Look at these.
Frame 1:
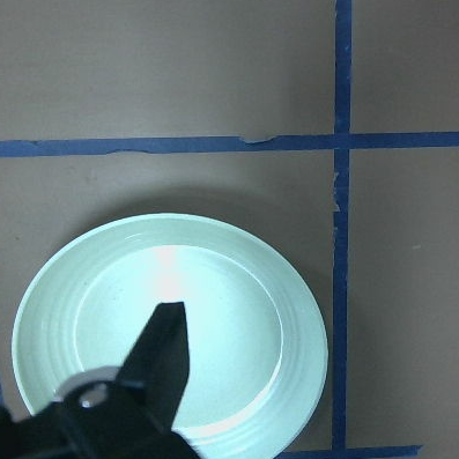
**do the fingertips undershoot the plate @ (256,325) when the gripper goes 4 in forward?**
yes

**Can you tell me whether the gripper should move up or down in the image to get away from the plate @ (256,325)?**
up

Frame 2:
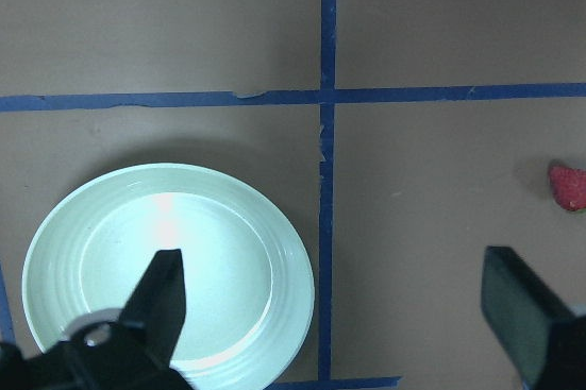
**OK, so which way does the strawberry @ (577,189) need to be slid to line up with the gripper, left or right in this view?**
left

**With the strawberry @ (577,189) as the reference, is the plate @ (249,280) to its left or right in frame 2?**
left

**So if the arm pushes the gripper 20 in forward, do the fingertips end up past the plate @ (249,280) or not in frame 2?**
yes

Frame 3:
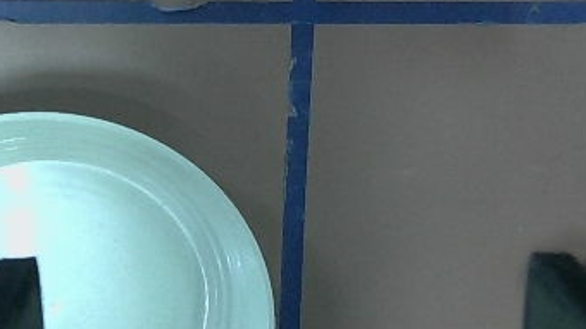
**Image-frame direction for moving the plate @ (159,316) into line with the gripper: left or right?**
right

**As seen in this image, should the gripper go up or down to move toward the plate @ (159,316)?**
down

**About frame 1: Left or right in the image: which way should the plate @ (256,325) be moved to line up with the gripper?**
right

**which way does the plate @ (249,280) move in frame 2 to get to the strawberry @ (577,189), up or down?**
up

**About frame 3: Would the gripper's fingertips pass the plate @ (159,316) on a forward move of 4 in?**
no

